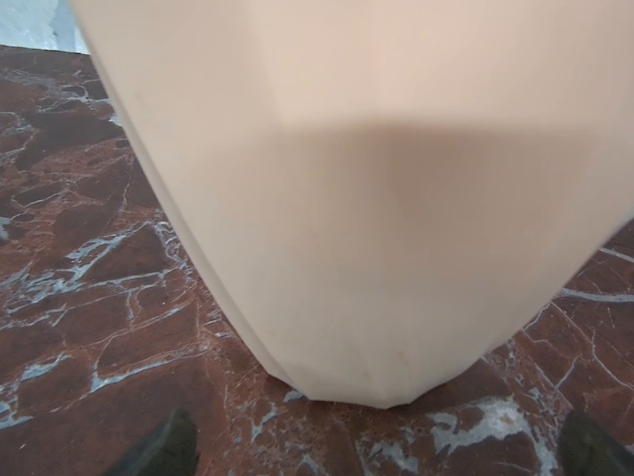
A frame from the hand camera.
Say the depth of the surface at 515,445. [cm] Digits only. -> 17.0
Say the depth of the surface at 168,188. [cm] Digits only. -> 9.2
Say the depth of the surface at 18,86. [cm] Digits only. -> 35.4
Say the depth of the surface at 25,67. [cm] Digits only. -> 37.4
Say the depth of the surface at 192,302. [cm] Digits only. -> 22.0
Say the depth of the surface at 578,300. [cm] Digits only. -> 22.2
